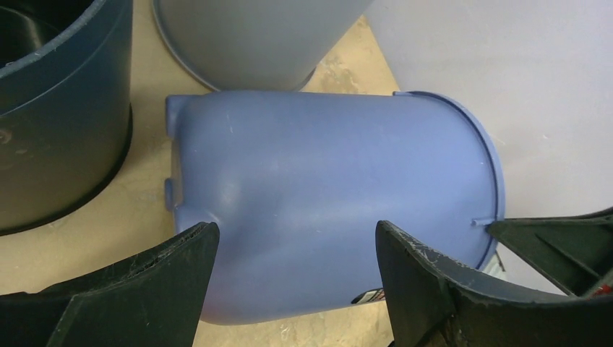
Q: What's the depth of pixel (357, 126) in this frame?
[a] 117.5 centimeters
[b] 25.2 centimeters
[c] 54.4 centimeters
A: b
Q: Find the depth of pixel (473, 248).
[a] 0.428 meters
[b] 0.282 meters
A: b
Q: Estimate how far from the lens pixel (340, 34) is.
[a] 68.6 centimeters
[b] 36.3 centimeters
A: b
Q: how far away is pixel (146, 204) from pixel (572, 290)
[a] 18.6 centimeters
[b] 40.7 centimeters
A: b
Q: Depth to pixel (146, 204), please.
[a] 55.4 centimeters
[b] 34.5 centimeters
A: b
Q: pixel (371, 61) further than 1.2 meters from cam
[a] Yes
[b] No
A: b
